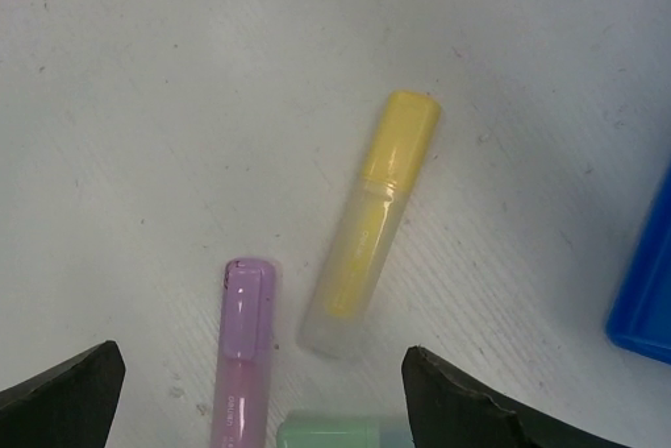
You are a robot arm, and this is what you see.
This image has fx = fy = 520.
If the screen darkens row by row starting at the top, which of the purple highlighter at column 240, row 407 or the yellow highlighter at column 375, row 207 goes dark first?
The yellow highlighter.
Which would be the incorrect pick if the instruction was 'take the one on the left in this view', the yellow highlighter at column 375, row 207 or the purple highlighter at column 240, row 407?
The yellow highlighter.
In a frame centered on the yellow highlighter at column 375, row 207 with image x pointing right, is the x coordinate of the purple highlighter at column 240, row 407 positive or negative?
Negative.
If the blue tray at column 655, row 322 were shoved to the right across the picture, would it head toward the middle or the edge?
The edge.
